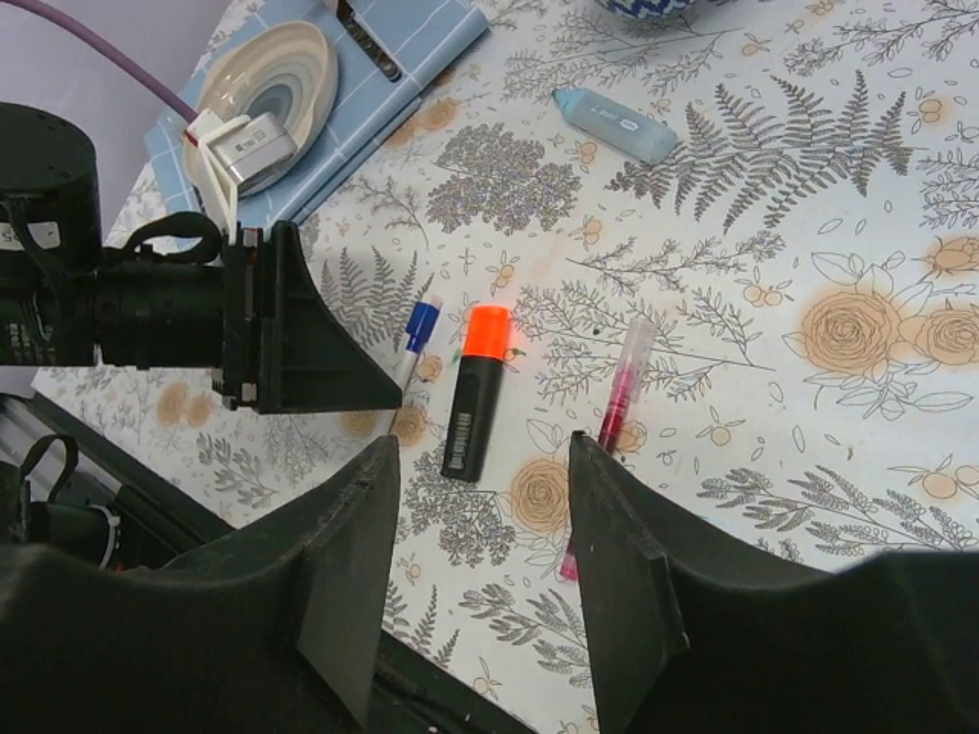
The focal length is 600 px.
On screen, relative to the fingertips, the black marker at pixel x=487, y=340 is higher.
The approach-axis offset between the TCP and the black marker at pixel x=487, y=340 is 165 mm.
